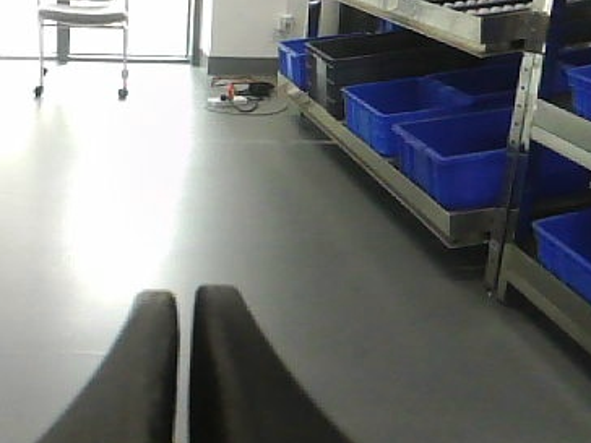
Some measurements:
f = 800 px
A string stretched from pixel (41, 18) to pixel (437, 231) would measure 265 centimeters.
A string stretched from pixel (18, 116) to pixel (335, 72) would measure 151 centimeters.
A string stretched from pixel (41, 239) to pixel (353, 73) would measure 143 centimeters.
